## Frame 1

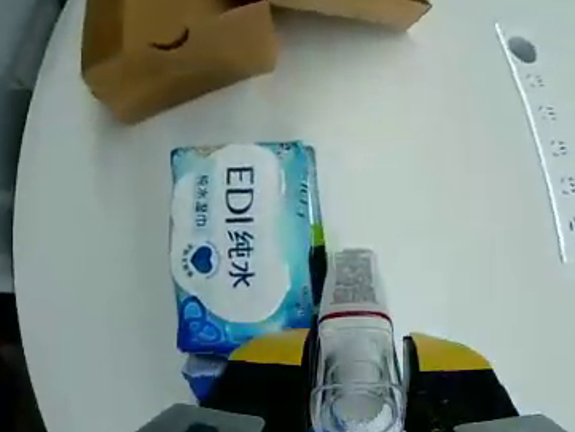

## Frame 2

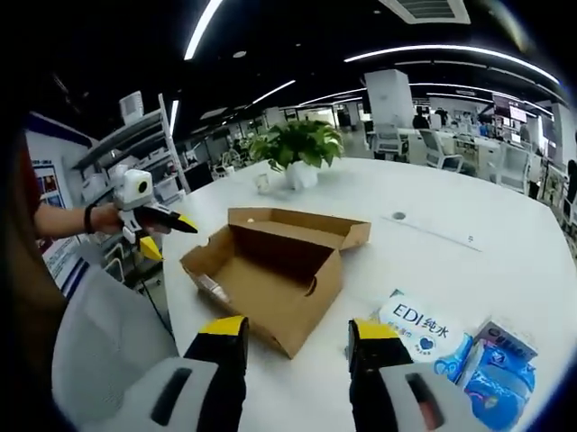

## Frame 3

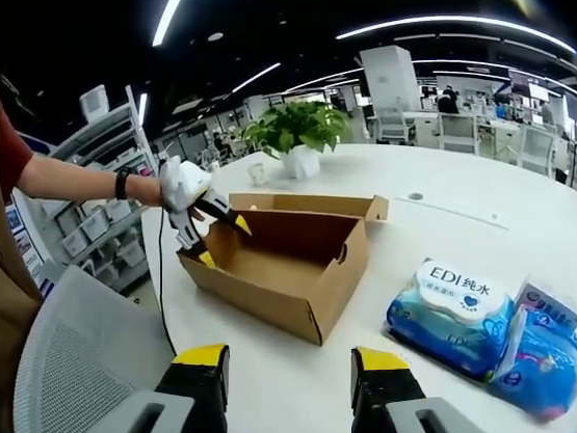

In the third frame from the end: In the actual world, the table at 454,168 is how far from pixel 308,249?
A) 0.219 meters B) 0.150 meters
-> B
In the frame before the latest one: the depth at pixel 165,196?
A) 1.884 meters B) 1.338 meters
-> A
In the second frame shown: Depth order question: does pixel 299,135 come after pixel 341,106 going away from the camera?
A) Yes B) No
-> B
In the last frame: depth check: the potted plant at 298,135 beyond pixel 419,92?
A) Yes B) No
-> B
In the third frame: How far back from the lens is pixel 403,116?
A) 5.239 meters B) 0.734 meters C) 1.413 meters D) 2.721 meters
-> D
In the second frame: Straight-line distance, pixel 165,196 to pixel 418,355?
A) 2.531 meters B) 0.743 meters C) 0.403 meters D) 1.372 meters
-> A
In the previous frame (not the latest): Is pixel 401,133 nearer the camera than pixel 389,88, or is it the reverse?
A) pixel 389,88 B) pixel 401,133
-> B
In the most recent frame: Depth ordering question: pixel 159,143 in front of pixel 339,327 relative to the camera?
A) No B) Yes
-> A
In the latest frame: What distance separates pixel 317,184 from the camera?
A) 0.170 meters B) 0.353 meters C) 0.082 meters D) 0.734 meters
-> D
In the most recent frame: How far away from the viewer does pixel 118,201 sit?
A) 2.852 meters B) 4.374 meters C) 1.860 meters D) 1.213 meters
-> C
